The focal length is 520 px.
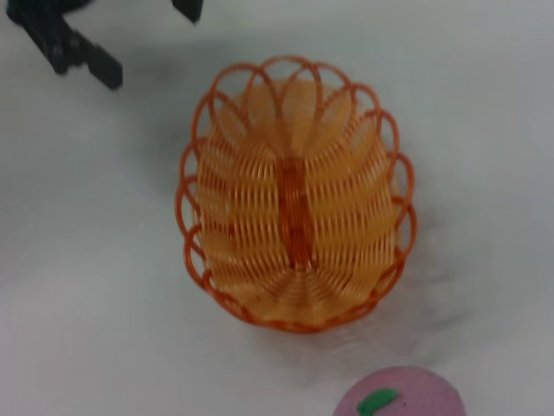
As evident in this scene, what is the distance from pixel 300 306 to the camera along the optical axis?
274 mm

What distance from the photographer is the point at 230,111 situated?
1.064ft

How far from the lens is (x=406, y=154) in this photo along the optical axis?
33.6cm

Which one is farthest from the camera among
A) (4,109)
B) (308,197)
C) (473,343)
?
(4,109)

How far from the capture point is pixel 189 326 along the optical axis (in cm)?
28.9

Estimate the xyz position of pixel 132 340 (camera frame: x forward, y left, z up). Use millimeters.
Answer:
(287, 82, -71)

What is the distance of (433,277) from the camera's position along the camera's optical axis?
0.964ft

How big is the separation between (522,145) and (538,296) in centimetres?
10.2

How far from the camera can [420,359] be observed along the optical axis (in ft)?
0.893

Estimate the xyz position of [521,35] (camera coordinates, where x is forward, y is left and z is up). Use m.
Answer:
(0.382, -0.172, 0.126)

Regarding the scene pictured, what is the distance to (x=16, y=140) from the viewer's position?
14.30 inches

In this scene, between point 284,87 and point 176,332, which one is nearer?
point 176,332

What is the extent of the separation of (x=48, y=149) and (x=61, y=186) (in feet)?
0.113

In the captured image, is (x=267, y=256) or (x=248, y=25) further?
(x=248, y=25)

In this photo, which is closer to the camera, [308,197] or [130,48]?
[308,197]

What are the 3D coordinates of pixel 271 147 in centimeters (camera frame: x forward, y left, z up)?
(33.0, 0.7, 3.9)

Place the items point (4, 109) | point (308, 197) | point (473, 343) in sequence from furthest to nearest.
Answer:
point (4, 109) > point (308, 197) > point (473, 343)

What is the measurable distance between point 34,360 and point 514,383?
0.250m

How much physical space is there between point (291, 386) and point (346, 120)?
0.520ft

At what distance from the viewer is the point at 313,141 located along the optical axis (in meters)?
0.330

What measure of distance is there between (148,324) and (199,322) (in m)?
0.028

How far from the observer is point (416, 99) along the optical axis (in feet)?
1.176

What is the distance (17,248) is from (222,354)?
145 mm
